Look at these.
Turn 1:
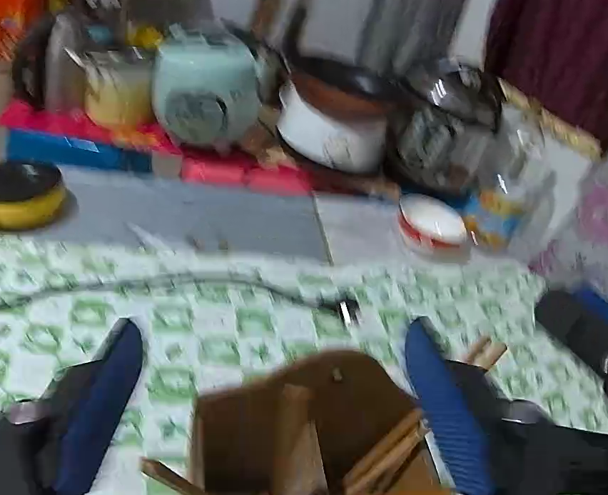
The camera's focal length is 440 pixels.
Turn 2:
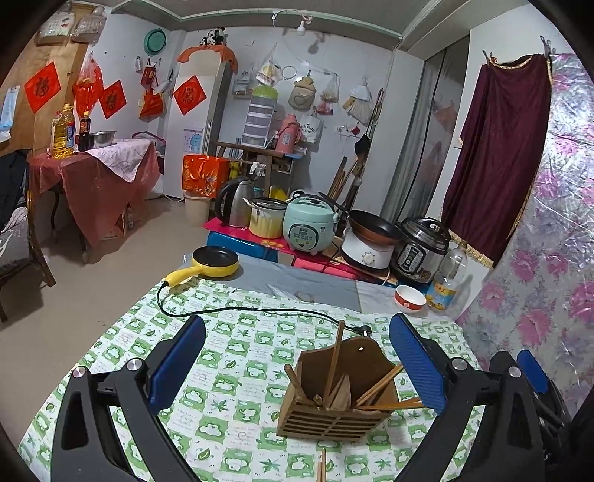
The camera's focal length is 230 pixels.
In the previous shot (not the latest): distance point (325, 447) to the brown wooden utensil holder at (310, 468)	38 mm.
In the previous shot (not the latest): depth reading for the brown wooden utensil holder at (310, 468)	231 mm.
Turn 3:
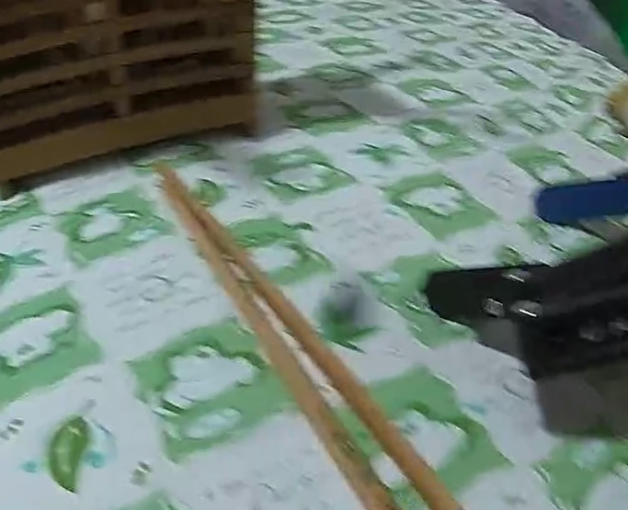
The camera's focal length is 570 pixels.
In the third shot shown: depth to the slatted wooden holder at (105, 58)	234 mm.
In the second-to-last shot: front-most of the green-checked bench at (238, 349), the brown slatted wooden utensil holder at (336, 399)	The brown slatted wooden utensil holder.
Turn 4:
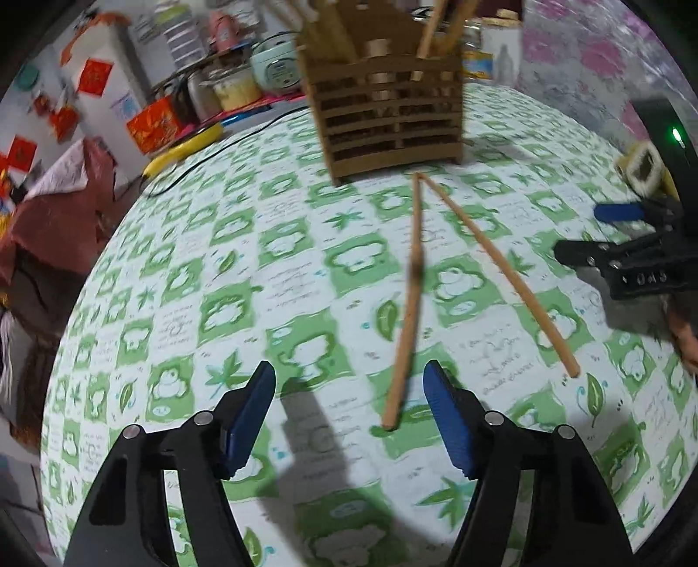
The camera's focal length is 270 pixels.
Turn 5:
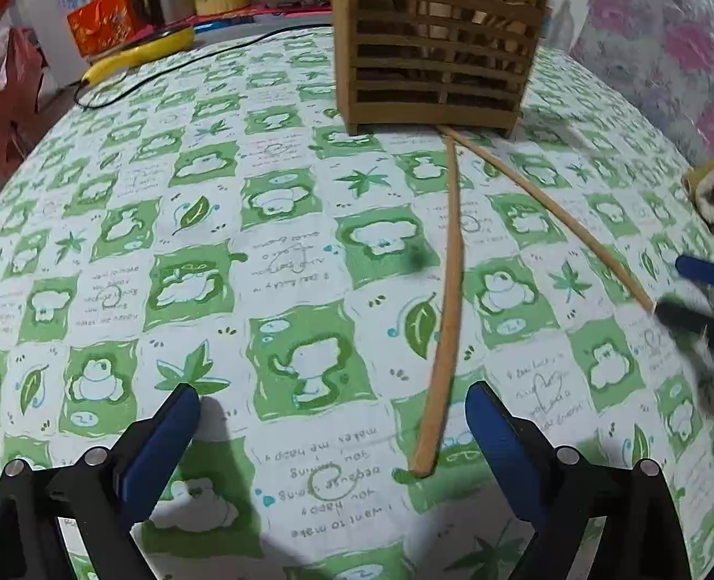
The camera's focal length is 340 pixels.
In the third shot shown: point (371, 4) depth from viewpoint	544 mm.
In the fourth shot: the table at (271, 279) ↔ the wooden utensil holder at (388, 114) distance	171 mm.
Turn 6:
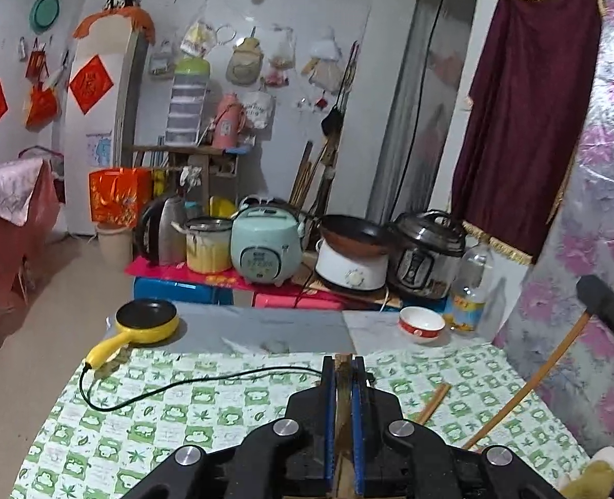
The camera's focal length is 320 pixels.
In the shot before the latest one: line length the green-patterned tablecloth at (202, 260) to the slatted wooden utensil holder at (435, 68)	189 mm.
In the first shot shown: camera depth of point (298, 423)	246 mm.
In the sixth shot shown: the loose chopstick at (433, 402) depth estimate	272 mm.
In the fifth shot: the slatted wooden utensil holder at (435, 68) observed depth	185 mm.
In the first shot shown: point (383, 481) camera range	259 mm.
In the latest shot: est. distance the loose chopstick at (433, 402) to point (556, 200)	628 mm.
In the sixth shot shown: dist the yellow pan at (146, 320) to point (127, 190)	1356 mm.
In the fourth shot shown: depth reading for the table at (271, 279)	172 mm.
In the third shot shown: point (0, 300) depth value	185 mm.
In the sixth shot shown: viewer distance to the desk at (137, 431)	367 mm.
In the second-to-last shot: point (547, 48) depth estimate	515 mm.
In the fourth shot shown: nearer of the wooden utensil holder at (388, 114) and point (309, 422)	Point (309, 422).
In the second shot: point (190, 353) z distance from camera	88 mm.
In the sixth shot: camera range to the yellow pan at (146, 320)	614 mm.
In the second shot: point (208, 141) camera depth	2014 mm.
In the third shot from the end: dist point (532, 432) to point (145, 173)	625 mm.
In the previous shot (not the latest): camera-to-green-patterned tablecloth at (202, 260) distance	146 mm.
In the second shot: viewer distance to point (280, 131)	1824 mm.
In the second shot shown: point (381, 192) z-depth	2135 mm.
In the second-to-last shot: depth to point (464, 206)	179 mm.
